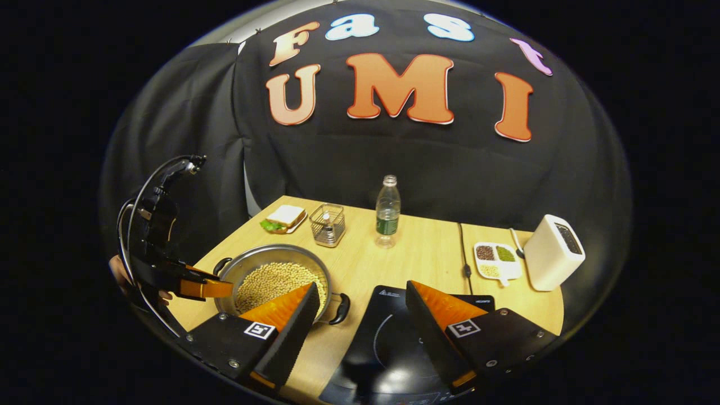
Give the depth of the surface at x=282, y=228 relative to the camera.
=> about 54.0 cm
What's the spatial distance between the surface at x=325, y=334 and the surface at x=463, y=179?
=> about 60.8 cm
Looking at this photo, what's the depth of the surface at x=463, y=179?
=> about 51.2 cm
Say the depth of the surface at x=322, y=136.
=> about 58.0 cm
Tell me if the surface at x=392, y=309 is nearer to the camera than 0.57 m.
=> yep
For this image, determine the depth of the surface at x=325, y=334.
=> about 25.5 cm
